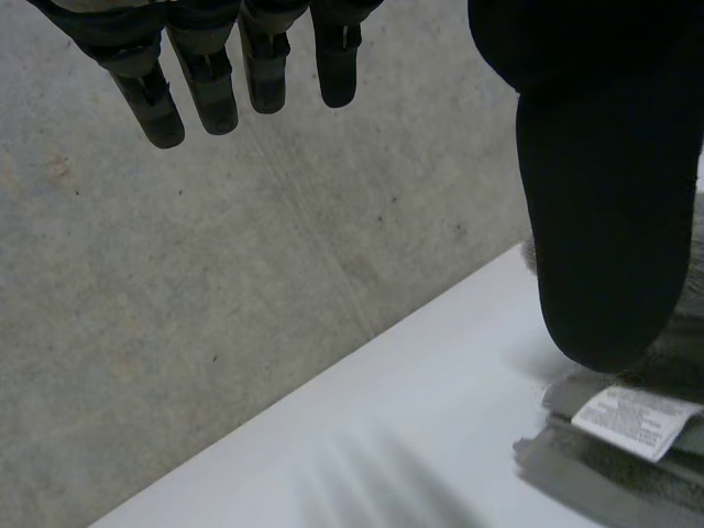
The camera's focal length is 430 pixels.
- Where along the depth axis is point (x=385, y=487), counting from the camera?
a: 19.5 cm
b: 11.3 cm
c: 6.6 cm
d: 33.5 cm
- d: 33.5 cm
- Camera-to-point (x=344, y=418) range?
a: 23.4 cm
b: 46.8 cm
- b: 46.8 cm
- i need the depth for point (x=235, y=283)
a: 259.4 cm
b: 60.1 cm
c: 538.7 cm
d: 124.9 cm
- b: 60.1 cm
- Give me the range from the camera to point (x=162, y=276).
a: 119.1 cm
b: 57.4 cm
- b: 57.4 cm
